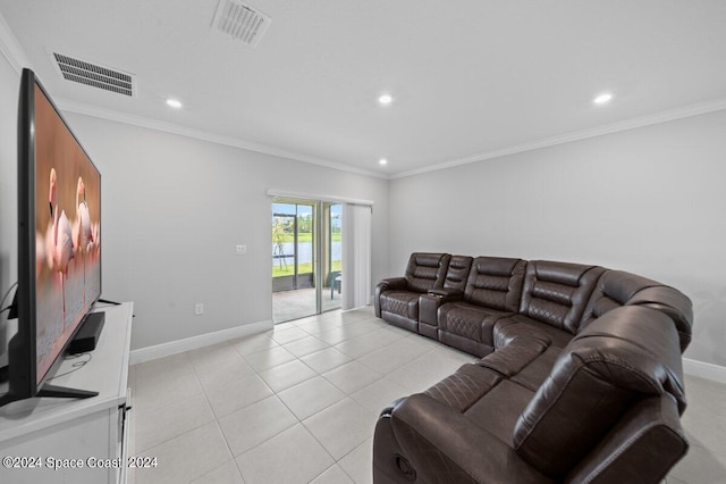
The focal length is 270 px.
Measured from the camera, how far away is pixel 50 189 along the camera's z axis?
1.03 meters

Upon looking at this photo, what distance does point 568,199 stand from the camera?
3.36m

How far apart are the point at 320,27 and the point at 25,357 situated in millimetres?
1995

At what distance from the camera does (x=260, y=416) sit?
2.03 m

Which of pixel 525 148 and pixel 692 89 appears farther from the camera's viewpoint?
pixel 525 148

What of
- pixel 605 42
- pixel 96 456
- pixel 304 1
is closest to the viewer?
pixel 96 456

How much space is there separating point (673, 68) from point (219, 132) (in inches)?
168

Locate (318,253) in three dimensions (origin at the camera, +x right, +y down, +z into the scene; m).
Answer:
(-0.76, 0.20, 4.52)

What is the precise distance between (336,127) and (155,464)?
126 inches

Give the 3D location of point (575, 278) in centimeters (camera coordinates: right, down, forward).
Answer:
(223, 39, 279)

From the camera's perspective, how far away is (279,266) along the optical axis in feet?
20.1

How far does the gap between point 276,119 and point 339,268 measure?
3067 mm

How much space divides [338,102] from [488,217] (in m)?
2.86

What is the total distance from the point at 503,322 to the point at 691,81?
2535 millimetres

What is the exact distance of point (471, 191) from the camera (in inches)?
170

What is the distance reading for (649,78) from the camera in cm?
212

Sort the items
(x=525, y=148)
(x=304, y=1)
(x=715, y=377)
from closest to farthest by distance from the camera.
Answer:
1. (x=304, y=1)
2. (x=715, y=377)
3. (x=525, y=148)

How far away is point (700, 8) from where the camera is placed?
146cm

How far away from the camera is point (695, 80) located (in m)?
2.14

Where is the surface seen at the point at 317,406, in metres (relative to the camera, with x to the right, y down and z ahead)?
(-0.37, 1.32, 2.14)

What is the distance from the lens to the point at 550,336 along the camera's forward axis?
2.41 metres

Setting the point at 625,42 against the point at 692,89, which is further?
the point at 692,89
